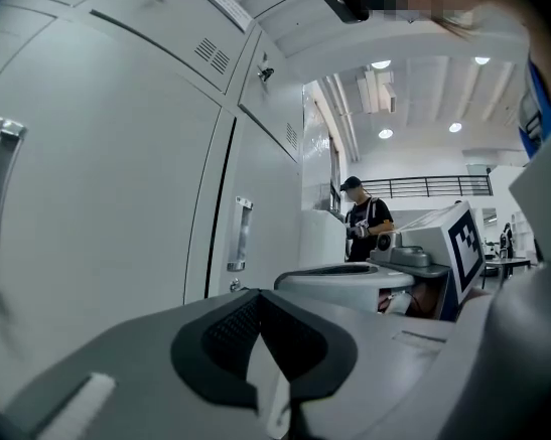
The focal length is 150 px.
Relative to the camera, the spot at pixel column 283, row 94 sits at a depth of 15 in.
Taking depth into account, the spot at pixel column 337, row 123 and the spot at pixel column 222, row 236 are 232 in apart.
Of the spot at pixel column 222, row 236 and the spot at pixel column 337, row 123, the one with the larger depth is the spot at pixel column 337, row 123.
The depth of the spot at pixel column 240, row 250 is 10 in.
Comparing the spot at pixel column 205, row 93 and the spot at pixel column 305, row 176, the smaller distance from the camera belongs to the spot at pixel column 205, row 93.
